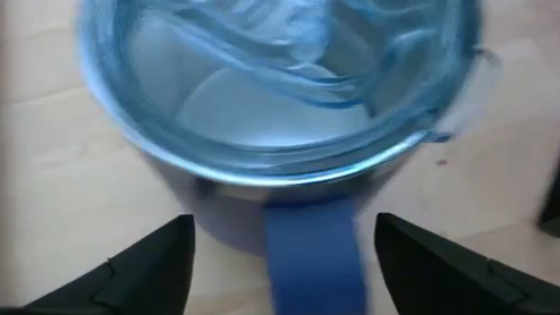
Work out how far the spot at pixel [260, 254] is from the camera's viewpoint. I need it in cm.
16.5 centimetres
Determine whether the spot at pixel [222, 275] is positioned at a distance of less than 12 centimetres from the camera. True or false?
false
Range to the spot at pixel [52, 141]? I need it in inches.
7.3 inches
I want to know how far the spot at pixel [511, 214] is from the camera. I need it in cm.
18.7 centimetres
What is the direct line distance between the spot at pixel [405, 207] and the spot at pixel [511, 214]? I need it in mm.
52 millimetres
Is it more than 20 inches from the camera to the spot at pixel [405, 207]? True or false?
false
